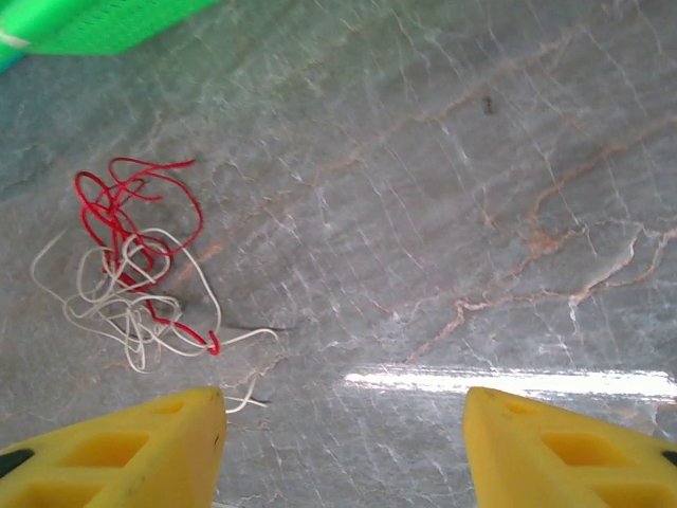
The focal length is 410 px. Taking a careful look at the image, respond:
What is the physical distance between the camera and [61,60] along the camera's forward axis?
12.19 inches

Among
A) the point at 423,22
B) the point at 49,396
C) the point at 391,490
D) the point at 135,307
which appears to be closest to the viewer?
the point at 423,22

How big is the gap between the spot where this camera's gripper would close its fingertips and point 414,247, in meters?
0.120

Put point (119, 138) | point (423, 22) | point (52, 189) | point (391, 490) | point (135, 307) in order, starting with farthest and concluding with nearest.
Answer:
point (52, 189) → point (135, 307) → point (119, 138) → point (391, 490) → point (423, 22)

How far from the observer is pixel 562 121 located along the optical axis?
16.4 cm

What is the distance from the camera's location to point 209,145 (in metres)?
0.253

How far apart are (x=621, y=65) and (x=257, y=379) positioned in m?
0.249

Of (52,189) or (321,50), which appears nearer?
(321,50)

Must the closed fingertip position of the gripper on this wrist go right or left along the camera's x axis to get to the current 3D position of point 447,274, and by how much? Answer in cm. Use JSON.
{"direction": "right", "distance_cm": 5.0}

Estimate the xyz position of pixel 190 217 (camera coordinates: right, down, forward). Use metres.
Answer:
(-0.100, -0.022, 0.272)

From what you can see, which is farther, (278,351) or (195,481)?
(278,351)

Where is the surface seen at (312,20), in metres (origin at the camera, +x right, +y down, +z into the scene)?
(-0.015, -0.116, 0.207)

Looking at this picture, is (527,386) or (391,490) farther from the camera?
(391,490)

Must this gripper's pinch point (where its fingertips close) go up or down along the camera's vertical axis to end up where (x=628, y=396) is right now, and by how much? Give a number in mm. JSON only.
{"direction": "down", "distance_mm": 25}

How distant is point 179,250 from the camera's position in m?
0.282

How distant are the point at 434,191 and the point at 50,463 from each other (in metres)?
0.168

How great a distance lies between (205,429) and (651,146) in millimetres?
174

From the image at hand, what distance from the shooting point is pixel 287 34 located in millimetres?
215

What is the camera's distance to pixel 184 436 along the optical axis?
7.2 cm

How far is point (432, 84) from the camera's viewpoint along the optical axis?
0.185 meters

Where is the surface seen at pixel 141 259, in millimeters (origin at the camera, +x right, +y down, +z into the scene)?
(-149, 7, 304)

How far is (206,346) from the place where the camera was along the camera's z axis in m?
0.278

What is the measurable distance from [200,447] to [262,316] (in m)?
0.179

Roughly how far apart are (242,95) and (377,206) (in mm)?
104

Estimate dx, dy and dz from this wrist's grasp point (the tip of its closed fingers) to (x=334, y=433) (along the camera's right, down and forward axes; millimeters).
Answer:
(-5, 74, 152)

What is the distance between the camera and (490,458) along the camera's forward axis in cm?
7.8

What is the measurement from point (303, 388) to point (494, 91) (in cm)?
19.2
